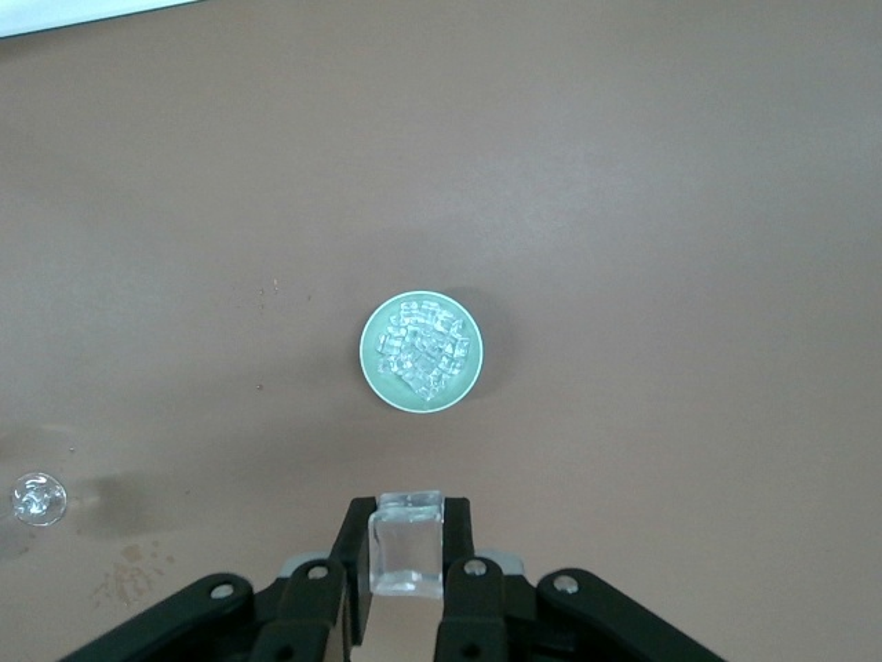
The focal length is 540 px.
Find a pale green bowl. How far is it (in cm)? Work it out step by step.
Pixel: (421, 350)
Opposite edges: (360, 352), (483, 352)
Apparent span = 483 − 360 = 123 px
True span ≈ 13.6 cm
Distance from the camera = focal length × true span ÷ apparent span = 540 × 13.6 ÷ 123 = 59.7 cm
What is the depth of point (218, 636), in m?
0.10
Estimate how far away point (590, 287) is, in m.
0.62
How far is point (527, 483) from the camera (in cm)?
64.6
